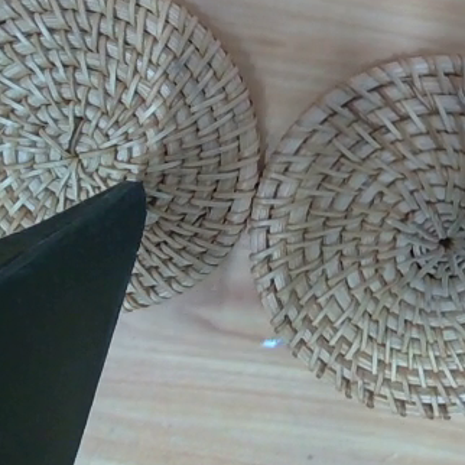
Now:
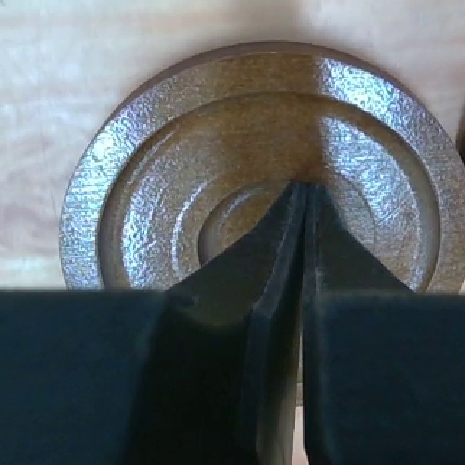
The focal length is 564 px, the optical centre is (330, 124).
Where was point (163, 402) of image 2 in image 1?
on the gripper
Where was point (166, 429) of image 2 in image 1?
on the gripper
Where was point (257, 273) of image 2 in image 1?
on the gripper
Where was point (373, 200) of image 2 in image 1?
out of view
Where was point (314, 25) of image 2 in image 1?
out of view
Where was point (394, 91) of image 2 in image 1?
out of view
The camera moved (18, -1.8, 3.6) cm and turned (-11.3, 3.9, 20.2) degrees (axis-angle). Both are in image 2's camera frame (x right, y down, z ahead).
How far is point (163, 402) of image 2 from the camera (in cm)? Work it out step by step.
In image 1: it moves with the camera, so can't triangulate
Depth: about 3.6 cm
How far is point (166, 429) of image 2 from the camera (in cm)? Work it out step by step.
In image 1: it moves with the camera, so can't triangulate
Depth: about 3.8 cm
